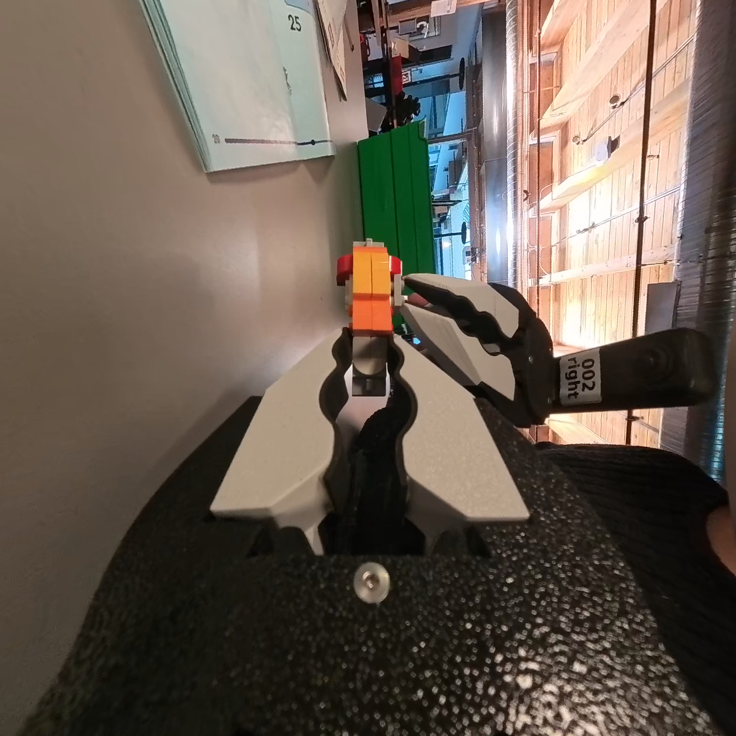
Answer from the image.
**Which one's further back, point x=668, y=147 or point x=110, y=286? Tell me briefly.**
Looks like point x=668, y=147.

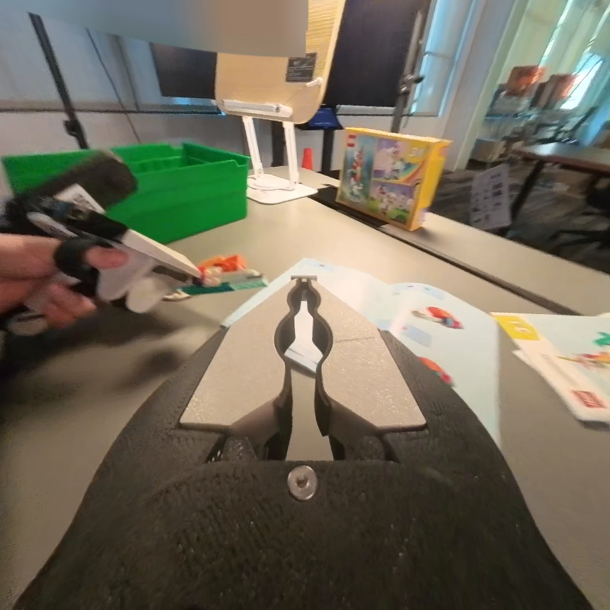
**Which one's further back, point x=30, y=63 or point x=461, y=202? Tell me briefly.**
Looks like point x=461, y=202.

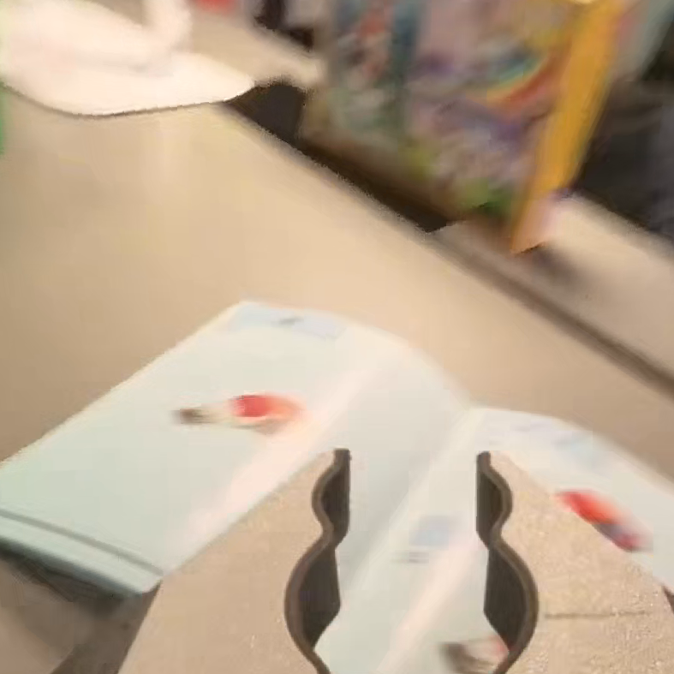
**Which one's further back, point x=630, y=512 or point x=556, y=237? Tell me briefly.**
Looks like point x=556, y=237.

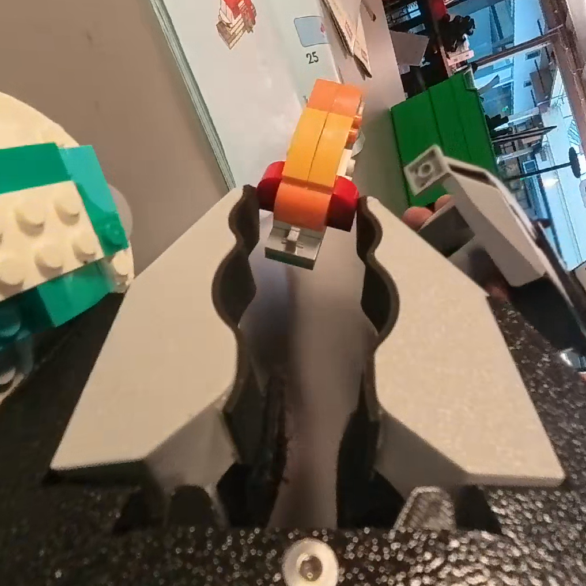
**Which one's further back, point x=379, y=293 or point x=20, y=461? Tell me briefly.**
Looks like point x=379, y=293.

